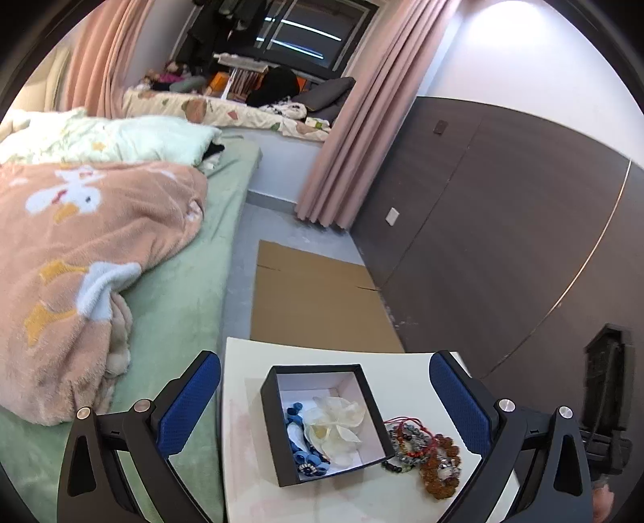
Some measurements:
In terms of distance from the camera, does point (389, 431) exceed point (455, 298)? no
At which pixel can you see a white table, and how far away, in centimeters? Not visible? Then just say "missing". (250, 475), 17.3 cm
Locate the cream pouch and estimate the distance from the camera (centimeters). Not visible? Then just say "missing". (336, 423), 22.3 cm
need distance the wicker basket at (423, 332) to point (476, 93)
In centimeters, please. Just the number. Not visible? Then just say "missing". missing
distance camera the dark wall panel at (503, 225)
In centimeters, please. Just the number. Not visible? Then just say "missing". 70.3
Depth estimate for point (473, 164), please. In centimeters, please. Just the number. 85.3
